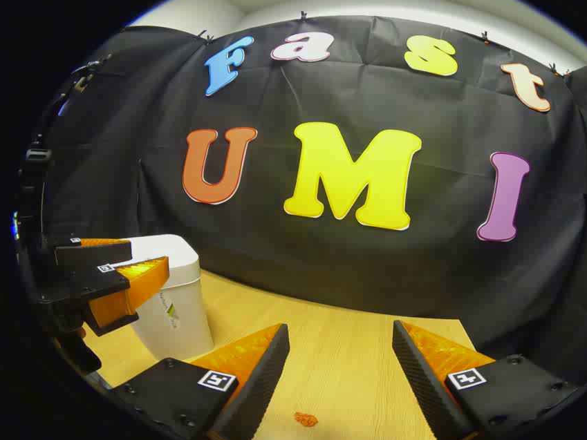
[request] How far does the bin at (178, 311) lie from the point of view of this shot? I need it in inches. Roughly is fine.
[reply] Somewhere near 15 inches.
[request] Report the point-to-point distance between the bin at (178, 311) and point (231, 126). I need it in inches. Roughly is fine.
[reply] About 26 inches apart.
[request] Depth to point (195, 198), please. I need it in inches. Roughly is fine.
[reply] It's about 31 inches away.
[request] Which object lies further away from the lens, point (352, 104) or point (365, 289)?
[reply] Point (365, 289) is further away.
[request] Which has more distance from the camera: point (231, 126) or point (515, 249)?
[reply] It's point (231, 126).
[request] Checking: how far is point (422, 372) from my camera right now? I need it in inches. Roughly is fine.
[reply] About 3 inches from the camera.
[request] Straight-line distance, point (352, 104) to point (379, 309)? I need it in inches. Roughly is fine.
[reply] Looks like 30 inches.
